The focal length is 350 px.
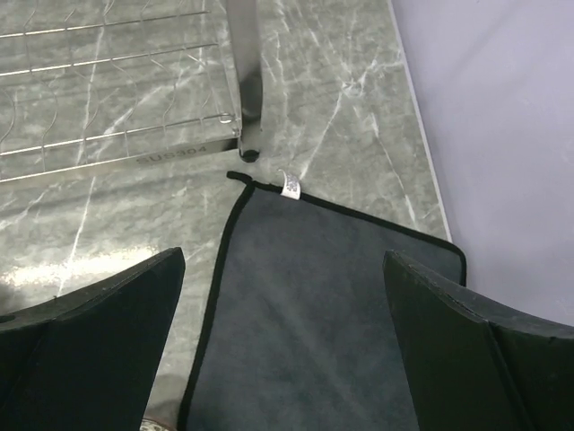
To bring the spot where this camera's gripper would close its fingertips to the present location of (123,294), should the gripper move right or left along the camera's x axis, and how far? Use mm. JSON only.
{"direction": "left", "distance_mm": 43}

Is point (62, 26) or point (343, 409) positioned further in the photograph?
point (62, 26)

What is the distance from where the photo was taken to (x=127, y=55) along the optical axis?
0.409 meters

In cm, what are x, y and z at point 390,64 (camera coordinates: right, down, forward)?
(12.5, -19.3, 45.4)

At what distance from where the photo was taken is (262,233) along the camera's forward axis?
0.386 metres

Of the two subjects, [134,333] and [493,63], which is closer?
[134,333]

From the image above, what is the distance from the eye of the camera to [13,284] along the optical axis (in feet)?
1.153

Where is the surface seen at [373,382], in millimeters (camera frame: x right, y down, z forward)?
(84, 179, 373)

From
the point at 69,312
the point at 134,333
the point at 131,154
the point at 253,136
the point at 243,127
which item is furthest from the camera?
the point at 131,154

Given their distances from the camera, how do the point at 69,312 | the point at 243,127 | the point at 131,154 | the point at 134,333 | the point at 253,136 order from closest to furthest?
the point at 69,312
the point at 134,333
the point at 243,127
the point at 253,136
the point at 131,154

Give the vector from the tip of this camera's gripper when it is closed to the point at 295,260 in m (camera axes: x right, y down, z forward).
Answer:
(0.007, 0.033, 0.237)

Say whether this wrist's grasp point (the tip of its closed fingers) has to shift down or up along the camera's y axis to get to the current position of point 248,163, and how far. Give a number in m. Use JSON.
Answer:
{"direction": "up", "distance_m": 0.075}

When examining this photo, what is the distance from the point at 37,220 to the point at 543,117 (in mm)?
496

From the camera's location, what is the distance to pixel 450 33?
1.313 ft

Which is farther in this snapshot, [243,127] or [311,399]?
[311,399]

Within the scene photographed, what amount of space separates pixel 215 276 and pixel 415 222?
23.9 cm

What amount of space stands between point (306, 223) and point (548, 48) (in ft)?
0.873

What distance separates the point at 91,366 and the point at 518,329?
95 millimetres

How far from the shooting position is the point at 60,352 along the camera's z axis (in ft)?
0.240

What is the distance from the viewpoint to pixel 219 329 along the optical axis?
0.365 metres

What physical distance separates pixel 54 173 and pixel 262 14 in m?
0.304

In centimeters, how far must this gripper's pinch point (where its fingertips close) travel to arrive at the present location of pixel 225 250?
24.2

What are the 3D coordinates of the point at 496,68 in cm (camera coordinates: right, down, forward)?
(19.8, -14.2, 34.1)

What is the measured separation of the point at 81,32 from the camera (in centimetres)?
40.7

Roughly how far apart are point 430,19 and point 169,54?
0.321m

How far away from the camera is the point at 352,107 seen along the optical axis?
435mm

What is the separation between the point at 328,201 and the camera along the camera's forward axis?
1.341ft
